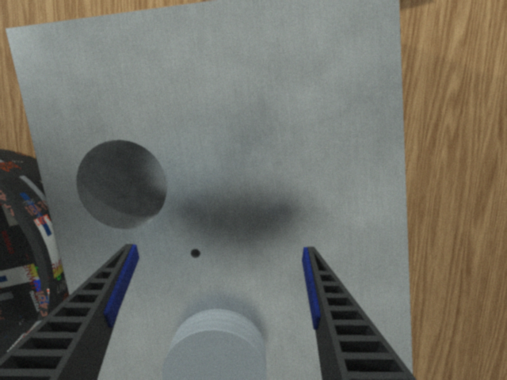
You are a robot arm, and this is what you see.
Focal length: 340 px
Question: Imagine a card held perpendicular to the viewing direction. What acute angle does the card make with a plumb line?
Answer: about 79°

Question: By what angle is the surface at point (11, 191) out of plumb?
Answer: about 2°

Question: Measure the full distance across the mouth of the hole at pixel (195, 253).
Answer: about 0.5 centimetres

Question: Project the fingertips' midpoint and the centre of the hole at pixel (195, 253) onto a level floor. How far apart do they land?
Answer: about 2.5 centimetres

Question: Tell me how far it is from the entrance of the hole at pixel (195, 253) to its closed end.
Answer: about 0.9 centimetres

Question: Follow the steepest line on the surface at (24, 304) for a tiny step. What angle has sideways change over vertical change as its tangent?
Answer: about 90°

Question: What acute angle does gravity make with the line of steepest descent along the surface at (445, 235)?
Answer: about 90°

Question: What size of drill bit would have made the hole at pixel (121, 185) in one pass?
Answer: about 4.5 centimetres

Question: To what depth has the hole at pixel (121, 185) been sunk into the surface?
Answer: about 6.8 centimetres

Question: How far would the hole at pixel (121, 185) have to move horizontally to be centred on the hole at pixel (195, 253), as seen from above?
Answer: about 5.0 centimetres

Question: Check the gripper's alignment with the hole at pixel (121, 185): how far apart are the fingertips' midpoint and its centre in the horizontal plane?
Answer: about 5.6 centimetres

